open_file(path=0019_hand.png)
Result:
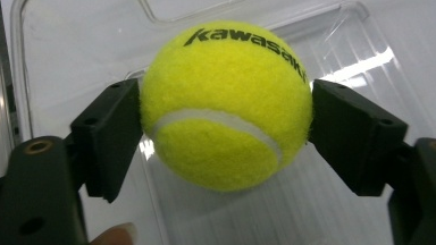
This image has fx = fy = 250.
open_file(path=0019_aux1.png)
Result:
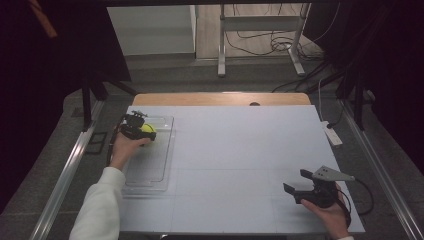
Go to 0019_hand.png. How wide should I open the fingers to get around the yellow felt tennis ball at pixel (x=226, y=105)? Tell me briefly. roughly 2.6 inches
